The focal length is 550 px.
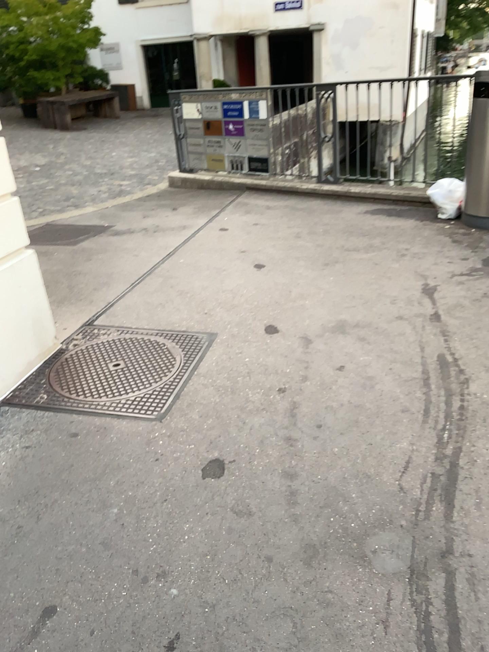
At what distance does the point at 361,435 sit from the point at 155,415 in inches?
34.8

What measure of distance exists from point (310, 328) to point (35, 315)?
1.46 metres

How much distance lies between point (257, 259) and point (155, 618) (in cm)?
294

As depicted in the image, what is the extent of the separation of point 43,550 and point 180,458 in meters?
0.58

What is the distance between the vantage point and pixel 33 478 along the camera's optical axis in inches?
81.1

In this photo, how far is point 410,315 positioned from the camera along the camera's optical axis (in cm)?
309

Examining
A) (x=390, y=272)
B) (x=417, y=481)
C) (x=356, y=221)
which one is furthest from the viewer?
(x=356, y=221)

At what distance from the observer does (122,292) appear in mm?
3715

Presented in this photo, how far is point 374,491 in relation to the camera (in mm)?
1880

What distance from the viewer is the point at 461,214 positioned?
15.2ft

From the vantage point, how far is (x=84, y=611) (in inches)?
60.6

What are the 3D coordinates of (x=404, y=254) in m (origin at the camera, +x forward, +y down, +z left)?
(4.00, -0.51, -1.17)

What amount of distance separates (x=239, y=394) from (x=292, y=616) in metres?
1.12

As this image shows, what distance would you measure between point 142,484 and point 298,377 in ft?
3.02

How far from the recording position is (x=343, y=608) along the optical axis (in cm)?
150

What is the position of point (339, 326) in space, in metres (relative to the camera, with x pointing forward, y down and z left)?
(3.04, 0.01, -0.52)

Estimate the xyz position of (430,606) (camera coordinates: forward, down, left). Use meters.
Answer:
(1.48, 0.76, -0.50)

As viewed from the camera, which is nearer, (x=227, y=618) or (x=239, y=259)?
(x=227, y=618)

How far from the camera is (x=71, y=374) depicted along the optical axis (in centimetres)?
275

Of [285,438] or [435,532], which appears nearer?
[435,532]

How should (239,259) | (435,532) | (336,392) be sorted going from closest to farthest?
(435,532) → (336,392) → (239,259)

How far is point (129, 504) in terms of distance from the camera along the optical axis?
1906 millimetres

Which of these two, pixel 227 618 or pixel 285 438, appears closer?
pixel 227 618
